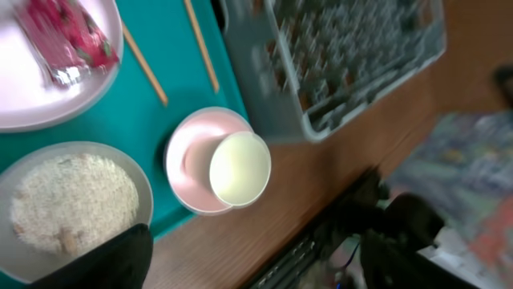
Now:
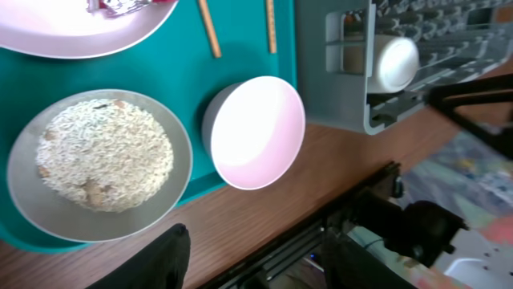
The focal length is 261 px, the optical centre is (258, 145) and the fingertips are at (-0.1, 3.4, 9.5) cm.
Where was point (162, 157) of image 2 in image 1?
[128, 196]
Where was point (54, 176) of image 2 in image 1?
[28, 230]
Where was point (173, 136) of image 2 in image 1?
[134, 177]
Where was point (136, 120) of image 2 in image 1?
[99, 167]
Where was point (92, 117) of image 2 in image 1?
[58, 172]
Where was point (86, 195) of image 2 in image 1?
[60, 244]
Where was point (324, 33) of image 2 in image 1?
[254, 64]
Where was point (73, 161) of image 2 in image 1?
[45, 214]
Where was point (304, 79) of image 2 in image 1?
[251, 109]
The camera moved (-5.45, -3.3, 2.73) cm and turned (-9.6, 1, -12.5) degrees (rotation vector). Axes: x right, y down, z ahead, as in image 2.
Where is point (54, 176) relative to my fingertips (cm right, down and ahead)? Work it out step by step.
Match in image 1: (28, 230)
Lens distortion: small
With the camera's turn undone = (28, 230) rotated by (9.6, -1, 12.5) degrees = (17, 134)
Shift in y = 134 − 176 = -42 px
Pixels from centre = 134 − 145 = -11 px
Depth = (focal length × move down − pixels from centre × move ahead) ÷ shift = (261 × (-3.3) − (-11) × 2.73) ÷ (-42) = (-861.3 − (-30.03)) ÷ (-42) = -831.27 ÷ (-42) = 19.8 cm
Right of the camera = (x − centre x) × depth ÷ focal length = (54 − 258) × 19.8 ÷ 261 = -15.5 cm
Down from the camera = (y − centre y) × depth ÷ focal length = (176 − 145) × 19.8 ÷ 261 = 2.4 cm
From the fingertips = (right, down, depth) − fingertips = (-15.5, 2.4, 19.8) − (-0.1, 3.4, 9.5) = (-15.4, -1.0, 10.3) cm
Between the fingers? no
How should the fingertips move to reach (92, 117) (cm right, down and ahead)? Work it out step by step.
Match in image 1: (58, 172)
Lens distortion: small
With the camera's turn undone = (58, 172) rotated by (9.6, -1, 12.5) degrees = (52, 83)
Shift in x = 52 − 92 = -40 px
Pixels from centre = 52 − 258 = -206 px
Depth = (focal length × move right − pixels from centre × move ahead) ÷ shift = (261 × (-5.45) − (-206) × 2.73) ÷ (-40) = (-1422.45 − (-562.38)) ÷ (-40) = -860.07 ÷ (-40) = 21.5 cm
Right of the camera = (x − centre x) × depth ÷ focal length = (92 − 258) × 21.5 ÷ 261 = -13.7 cm
Down from the camera = (y − centre y) × depth ÷ focal length = (117 − 145) × 21.5 ÷ 261 = -2.3 cm
From the fingertips = (right, down, depth) − fingertips = (-13.7, -2.3, 21.5) − (-0.1, 3.4, 9.5) = (-13.6, -5.7, 12.0) cm
Between the fingers? no
